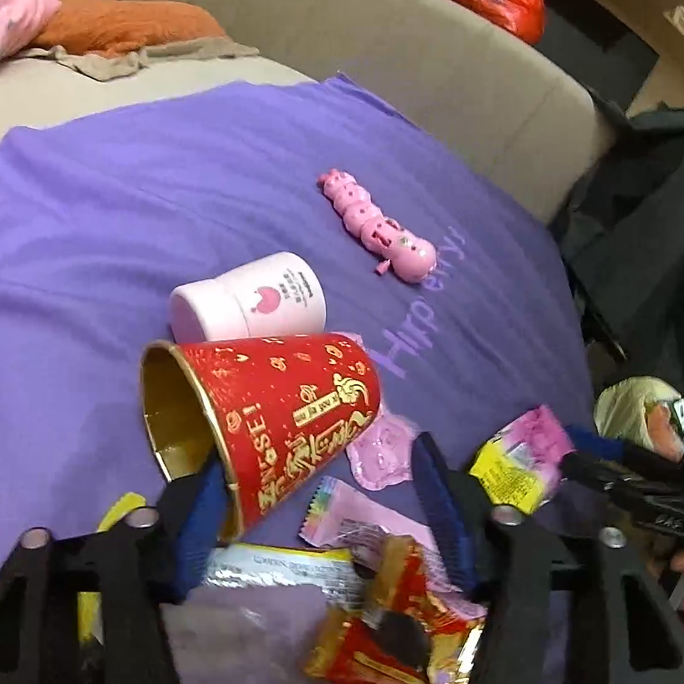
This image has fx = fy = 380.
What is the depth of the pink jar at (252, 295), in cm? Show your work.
True size ≈ 7.5 cm
Edges: (170, 302), (323, 290)
Size in pixels = sqrt((323 - 170)^2 + (302 - 290)^2) = 153 px
Distance = focal length * true size / size in pixels = 380 * 7.5 / 153 = 18.6 cm
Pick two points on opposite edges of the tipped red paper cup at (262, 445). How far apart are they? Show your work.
True size ≈ 6.1 cm
Edges: (258, 338), (266, 515)
Size in pixels = sqrt((266 - 258)^2 + (515 - 338)^2) = 177 px
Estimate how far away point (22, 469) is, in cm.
11.3
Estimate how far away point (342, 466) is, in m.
0.179
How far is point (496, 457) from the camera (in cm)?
19.9
